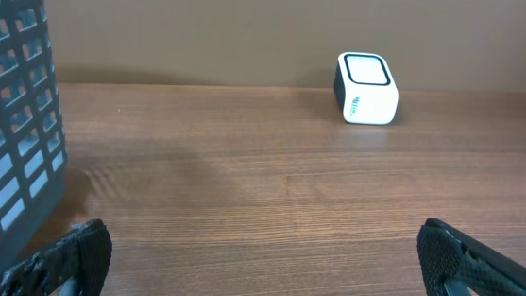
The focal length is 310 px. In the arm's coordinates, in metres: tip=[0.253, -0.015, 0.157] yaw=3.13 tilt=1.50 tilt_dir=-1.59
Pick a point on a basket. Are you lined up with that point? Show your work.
Basket: at (8, 117)
Where the gripper would land if lowered straight down: below the picture
Error right in the picture ≈ -0.196 m
Error up in the picture ≈ 0.138 m
Picture right, in the arm's axes = (cos(yaw), sin(yaw)) = (cos(3.13), sin(3.13)) = (-1.000, 0.012)
Picture up, in the arm's axes = (-sin(yaw), cos(yaw)) = (-0.012, -1.000)
Move = error right × picture right + error up × picture up = -0.196 × (-1.000, 0.012) + 0.138 × (-0.012, -1.000) = (0.194, -0.140) m
New position = tip + move = (0.253, -0.015) + (0.194, -0.140) = (0.447, -0.155) m
Distance to move = √(0.194² + (-0.140)²) = 0.239 m
Lined up (within 0.02 m)? 0.239 ≥ 0.02, so no
